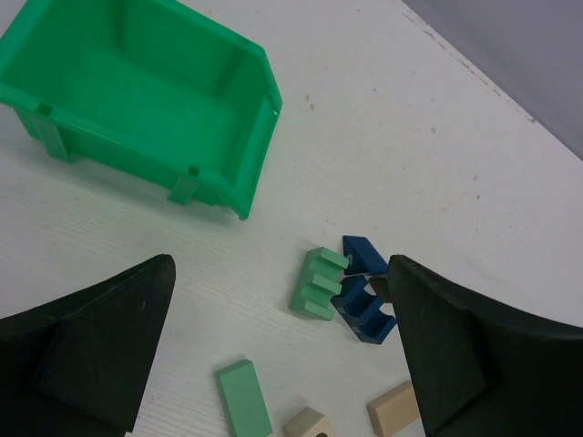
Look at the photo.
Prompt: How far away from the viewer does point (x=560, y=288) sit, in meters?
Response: around 0.521 m

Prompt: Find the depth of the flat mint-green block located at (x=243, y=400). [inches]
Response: around 10.9 in

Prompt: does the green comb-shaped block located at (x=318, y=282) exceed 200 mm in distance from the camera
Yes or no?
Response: yes

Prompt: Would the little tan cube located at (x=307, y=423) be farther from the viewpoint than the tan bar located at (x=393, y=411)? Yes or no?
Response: no

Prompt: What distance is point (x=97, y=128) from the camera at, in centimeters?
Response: around 21.2 cm

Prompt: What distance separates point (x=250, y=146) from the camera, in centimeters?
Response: around 29.5 cm

